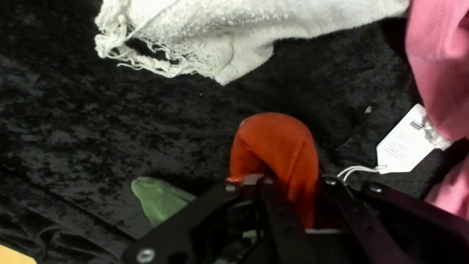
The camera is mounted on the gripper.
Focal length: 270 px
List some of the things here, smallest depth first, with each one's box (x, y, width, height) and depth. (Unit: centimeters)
pink cloth: [406, 0, 63, 220], 14.0 cm
white frayed towel: [95, 0, 315, 85], 16.7 cm
white paper tag: [377, 104, 58, 70], 19.6 cm
black velvet cloth: [0, 0, 467, 263], 20.2 cm

